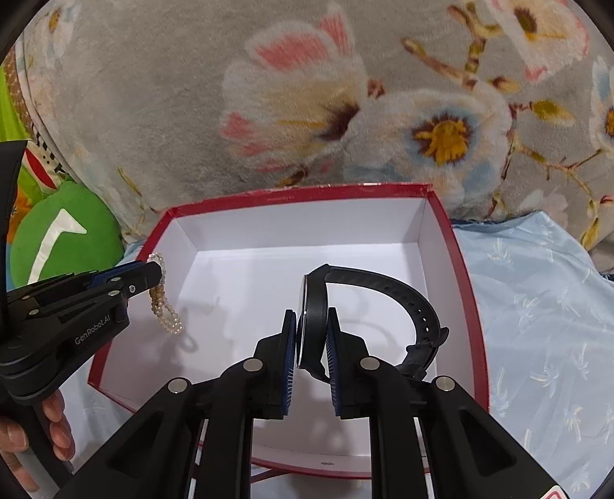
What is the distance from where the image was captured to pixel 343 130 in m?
0.248

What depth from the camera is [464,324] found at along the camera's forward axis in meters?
0.147

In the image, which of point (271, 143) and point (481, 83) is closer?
point (481, 83)

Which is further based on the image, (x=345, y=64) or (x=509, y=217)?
(x=509, y=217)

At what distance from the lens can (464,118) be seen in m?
0.195

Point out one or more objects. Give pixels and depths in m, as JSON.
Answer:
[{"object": "stiff watch", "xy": [313, 328], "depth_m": 0.103}]

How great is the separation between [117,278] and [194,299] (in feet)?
0.607

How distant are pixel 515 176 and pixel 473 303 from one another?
0.237m

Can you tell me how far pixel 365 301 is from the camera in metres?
0.253

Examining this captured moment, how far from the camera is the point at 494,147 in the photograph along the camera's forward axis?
21.1cm

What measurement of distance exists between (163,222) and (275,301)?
7.09 inches

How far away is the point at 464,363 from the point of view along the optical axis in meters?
0.135

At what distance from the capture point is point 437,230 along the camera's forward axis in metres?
0.213

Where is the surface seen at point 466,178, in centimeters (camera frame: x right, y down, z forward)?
(20.0, -9.2, 25.5)

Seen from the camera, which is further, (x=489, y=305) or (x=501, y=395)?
(x=489, y=305)

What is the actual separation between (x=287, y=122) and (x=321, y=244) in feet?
0.505

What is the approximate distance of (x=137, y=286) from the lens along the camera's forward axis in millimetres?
136

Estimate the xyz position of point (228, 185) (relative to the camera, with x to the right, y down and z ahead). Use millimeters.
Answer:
(-114, -94, 337)
